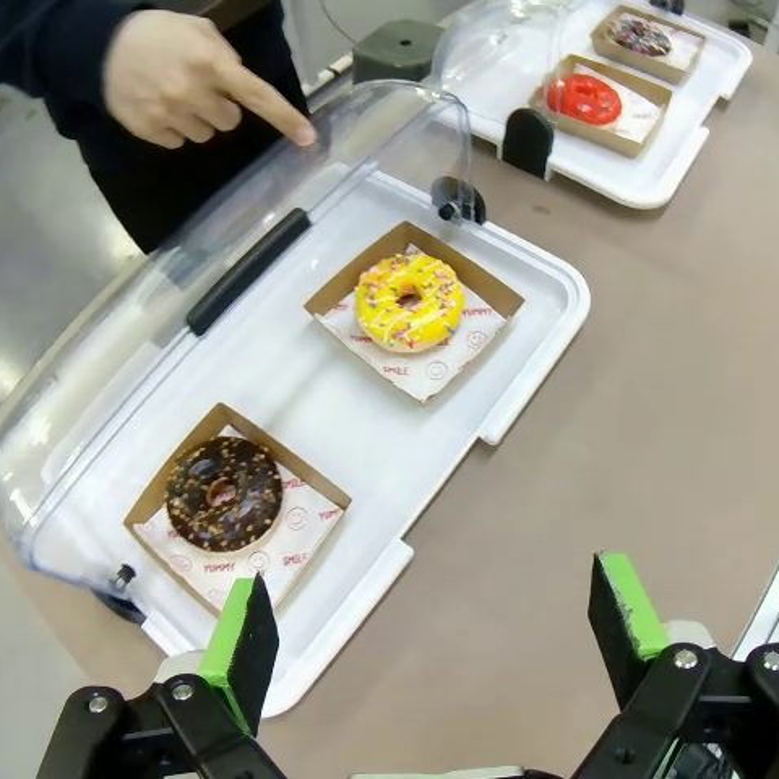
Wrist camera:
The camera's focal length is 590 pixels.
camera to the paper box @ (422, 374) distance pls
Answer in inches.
About 19 in.
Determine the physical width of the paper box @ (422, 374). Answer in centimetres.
About 14 cm.
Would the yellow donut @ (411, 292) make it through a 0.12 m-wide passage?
Yep.
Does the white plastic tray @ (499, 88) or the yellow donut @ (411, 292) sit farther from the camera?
The white plastic tray.
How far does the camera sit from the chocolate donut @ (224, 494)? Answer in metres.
About 0.42 m.
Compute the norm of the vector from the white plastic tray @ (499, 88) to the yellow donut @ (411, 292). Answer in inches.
About 13 in.
